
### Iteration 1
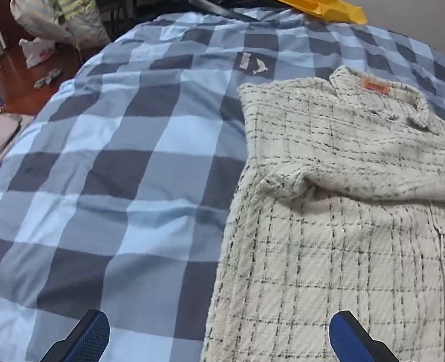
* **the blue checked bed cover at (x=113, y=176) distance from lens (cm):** 29
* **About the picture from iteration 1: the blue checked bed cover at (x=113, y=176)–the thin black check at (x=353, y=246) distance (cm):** 27

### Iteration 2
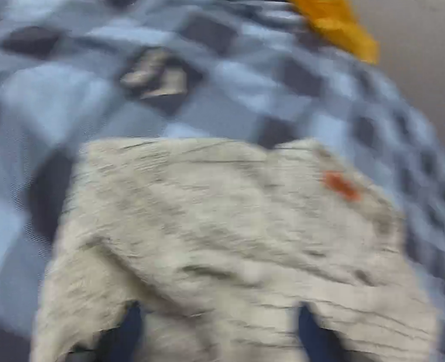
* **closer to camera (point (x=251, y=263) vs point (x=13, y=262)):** point (x=13, y=262)

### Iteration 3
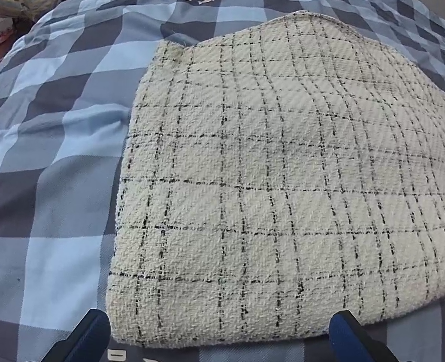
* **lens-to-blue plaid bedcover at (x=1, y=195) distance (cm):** 19
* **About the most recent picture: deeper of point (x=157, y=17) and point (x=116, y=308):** point (x=157, y=17)
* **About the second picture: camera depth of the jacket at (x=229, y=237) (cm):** 19
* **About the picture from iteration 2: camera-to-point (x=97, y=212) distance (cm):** 15
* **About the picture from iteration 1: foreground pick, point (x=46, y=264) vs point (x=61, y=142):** point (x=46, y=264)
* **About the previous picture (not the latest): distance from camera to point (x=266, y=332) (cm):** 17
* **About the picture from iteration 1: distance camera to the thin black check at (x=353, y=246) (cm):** 23
